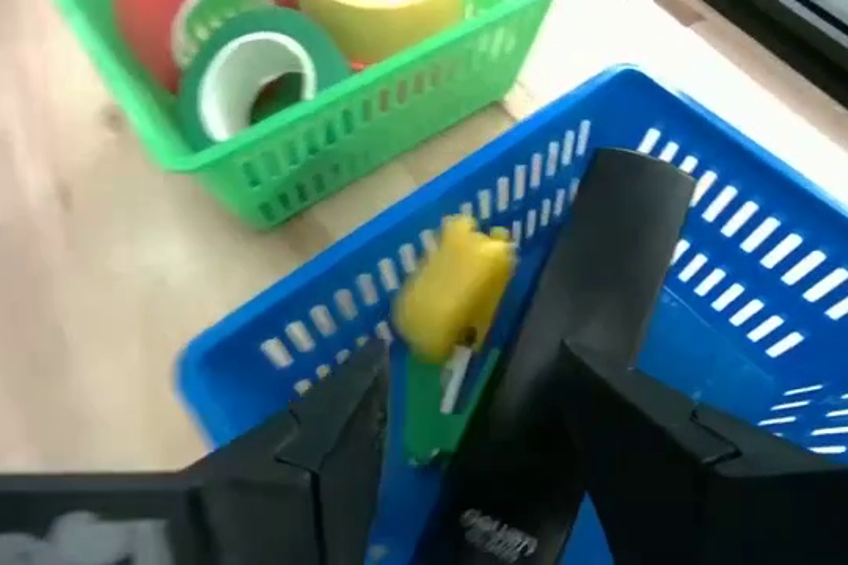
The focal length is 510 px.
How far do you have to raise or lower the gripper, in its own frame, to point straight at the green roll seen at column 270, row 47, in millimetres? Go 69 millimetres up.
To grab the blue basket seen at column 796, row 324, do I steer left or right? Confirmed: right.
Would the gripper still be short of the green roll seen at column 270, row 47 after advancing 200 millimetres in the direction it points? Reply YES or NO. NO.
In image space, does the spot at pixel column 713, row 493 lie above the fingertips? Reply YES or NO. NO.
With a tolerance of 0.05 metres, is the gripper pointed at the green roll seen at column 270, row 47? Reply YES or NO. NO.
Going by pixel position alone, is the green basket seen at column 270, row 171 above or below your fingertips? In the picture, the green basket seen at column 270, row 171 is above the fingertips.
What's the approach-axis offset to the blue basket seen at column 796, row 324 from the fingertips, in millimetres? Estimated 39 millimetres.
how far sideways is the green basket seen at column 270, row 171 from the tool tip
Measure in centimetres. 6.2 centimetres to the left or so.
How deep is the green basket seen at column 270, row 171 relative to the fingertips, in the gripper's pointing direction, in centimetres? Looks like 6.6 centimetres.
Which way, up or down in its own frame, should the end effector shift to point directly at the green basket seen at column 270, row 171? Move the gripper up.
